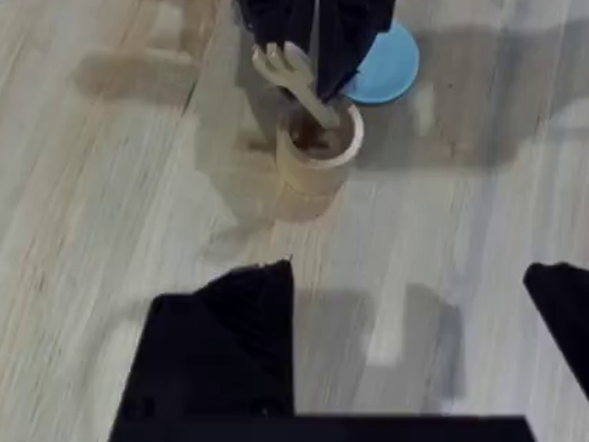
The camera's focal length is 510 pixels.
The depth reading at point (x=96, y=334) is 35.4 centimetres.
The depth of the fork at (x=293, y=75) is 27.9 centimetres.
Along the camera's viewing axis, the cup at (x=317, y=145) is 38.4 centimetres out.
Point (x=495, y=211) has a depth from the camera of 39.5 centimetres.
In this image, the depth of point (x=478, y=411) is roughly 35.8 centimetres.
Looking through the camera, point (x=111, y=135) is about 39.0 centimetres away.
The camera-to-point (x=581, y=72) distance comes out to 43.0 centimetres.
